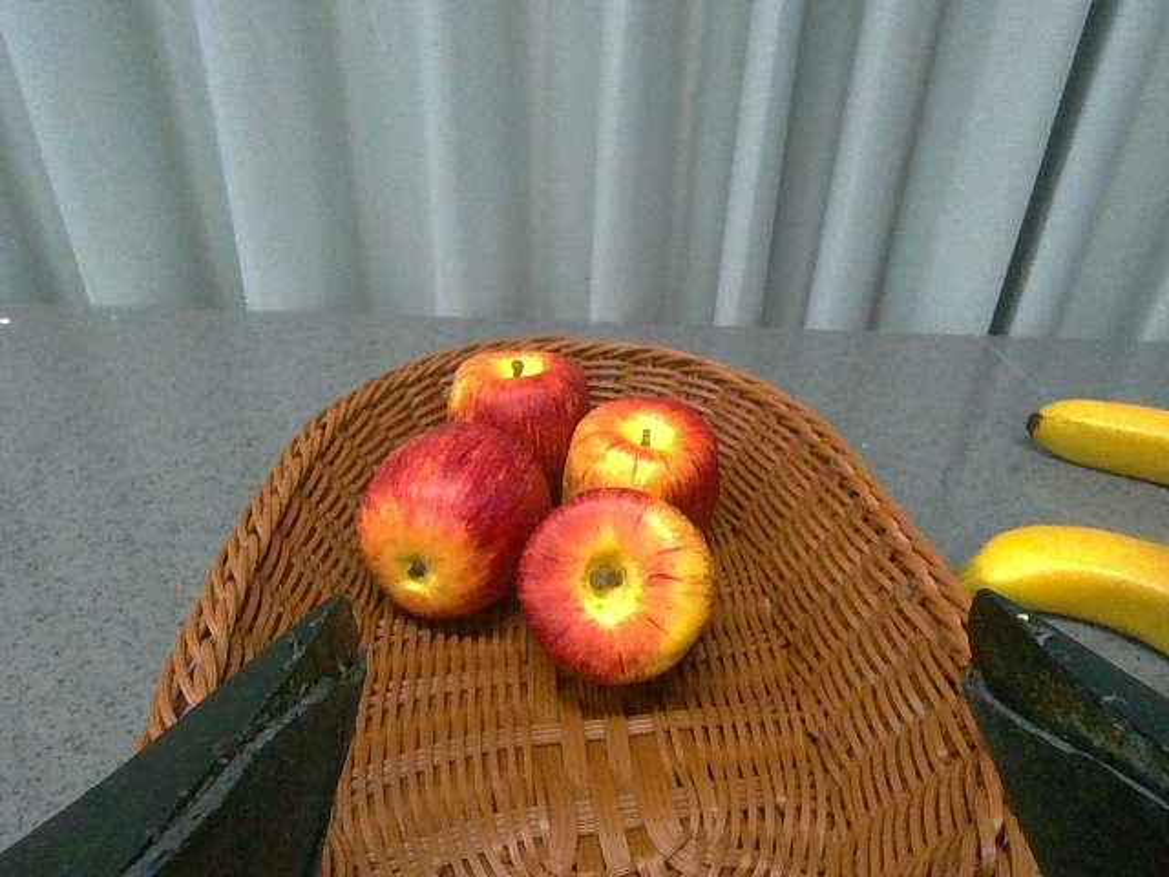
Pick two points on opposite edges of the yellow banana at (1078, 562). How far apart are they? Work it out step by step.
True size ≈ 4.0 cm
Endpoints: (1062, 614), (1089, 528)
Size in pixels = √((1089 - 1062)² + (614 - 528)²) = 90 px
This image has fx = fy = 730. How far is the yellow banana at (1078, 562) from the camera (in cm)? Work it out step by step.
Distance = focal length · true size / size in pixels = 730 · 4.0 / 90 = 32.4 cm
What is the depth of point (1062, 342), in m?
0.634
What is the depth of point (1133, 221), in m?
0.609
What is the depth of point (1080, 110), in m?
0.552
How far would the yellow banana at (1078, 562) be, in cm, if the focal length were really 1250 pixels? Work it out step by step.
Distance = focal length · true size / size in pixels = 1250 · 4.0 / 90 = 55.6 cm
